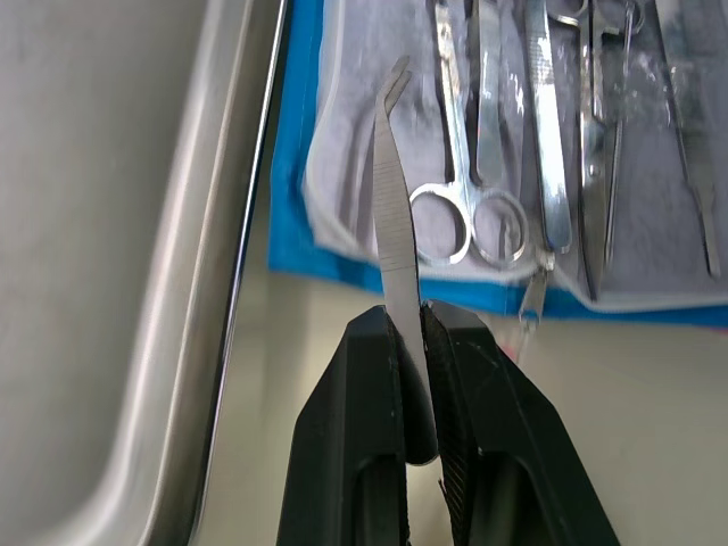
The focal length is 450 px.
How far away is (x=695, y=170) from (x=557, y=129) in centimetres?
6.1

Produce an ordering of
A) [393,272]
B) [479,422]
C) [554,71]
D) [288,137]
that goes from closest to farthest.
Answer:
[479,422] < [393,272] < [288,137] < [554,71]

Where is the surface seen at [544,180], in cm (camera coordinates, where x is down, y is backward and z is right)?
(-3.4, -16.3, 6.6)

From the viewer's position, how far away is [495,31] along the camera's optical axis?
0.173 metres

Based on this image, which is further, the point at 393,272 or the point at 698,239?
the point at 698,239

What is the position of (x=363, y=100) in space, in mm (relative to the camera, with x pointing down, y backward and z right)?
(-60, -156, 0)

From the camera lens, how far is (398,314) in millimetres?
89

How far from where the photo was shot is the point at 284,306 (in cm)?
15.8

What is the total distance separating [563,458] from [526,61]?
6.35 inches

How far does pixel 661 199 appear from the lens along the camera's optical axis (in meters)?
0.171

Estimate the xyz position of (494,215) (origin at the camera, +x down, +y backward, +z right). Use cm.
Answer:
(-2.1, -16.2, 4.7)

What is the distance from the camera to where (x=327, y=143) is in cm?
14.4

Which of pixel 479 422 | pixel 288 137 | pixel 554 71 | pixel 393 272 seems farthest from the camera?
pixel 554 71

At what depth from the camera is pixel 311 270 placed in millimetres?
139

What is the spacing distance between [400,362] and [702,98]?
0.623ft

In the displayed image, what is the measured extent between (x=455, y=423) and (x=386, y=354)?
15 millimetres

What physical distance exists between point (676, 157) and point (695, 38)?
6.0cm

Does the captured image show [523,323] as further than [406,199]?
Yes

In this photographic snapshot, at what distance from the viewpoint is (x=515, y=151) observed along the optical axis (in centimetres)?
16.7

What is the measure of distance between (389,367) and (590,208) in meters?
0.132

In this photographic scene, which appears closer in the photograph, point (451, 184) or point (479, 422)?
point (479, 422)

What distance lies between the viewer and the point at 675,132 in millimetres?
178

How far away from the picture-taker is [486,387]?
6.7 cm
